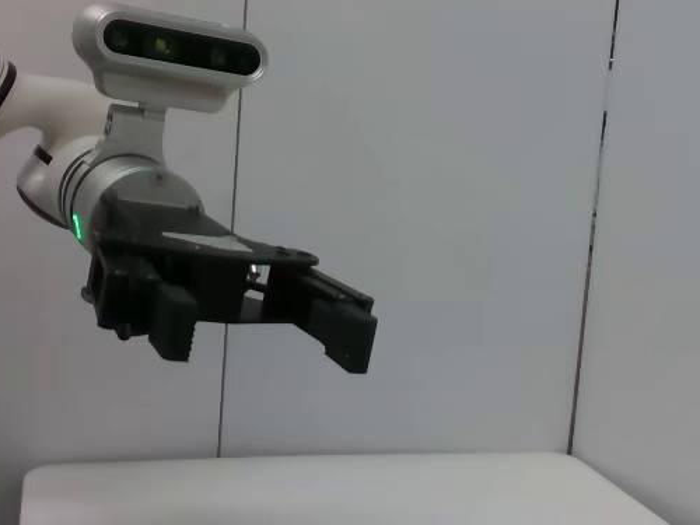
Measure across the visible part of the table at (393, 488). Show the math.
Real span ≈ 65.4 cm
Opposite edges: (23, 488), (619, 488)
Apparent span = 619 - 23 = 596 px
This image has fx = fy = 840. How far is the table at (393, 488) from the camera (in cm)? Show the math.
Distance = focal length · real span / apparent span = 840 · 65.4 / 596 = 92.2 cm
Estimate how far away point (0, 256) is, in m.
0.896
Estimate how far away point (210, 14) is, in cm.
91.1
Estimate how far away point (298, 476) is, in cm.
92.9
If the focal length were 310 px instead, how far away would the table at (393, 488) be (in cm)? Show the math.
Distance = focal length · real span / apparent span = 310 · 65.4 / 596 = 34.0 cm
